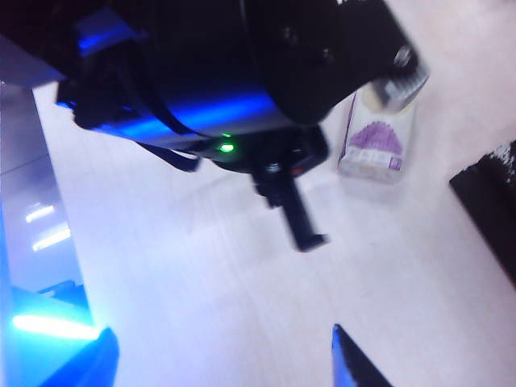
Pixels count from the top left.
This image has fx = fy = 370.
In camera coordinates, the pack seen at column 377, row 144 has a depth of 30.9 cm.
The side of the gripper that the pack seen at column 377, row 144 is on is the right.
